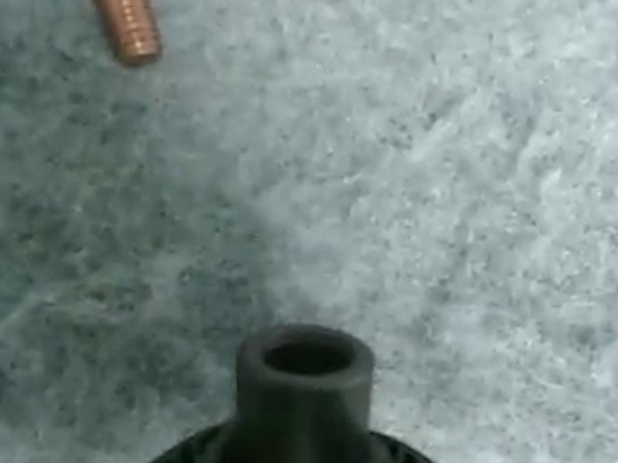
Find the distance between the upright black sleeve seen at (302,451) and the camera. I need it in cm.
10.1 cm

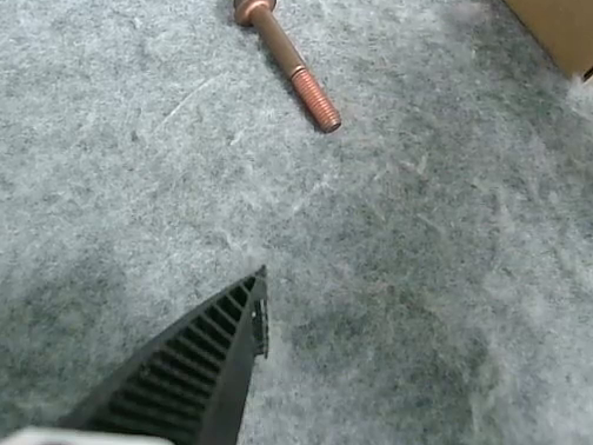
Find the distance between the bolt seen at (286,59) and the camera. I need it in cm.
22.9 cm

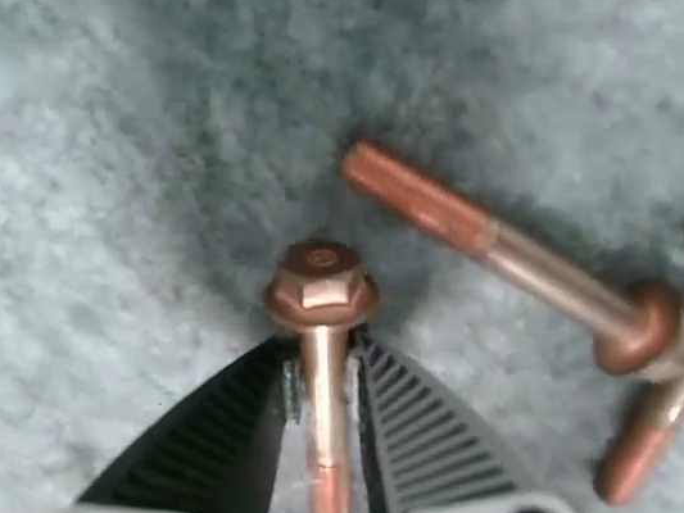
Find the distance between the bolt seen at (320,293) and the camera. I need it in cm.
10.3 cm

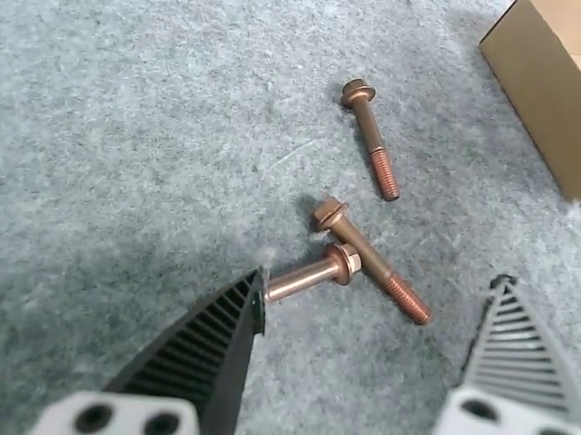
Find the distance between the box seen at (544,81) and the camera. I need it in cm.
28.5 cm

